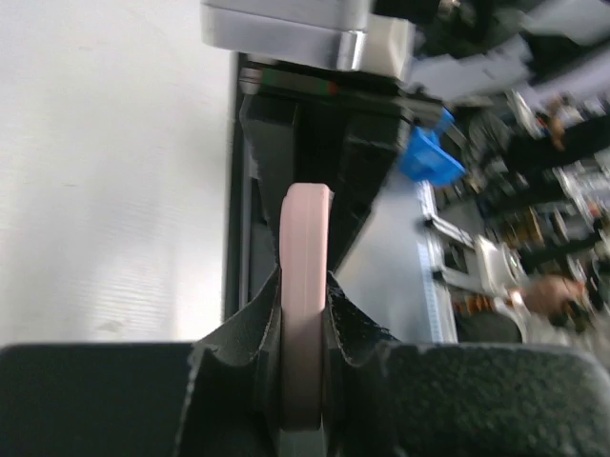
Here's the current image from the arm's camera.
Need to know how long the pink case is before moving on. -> It's 0.068 m long.
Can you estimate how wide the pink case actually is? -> Best guess: 0.012 m.
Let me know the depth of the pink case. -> 0.107 m.
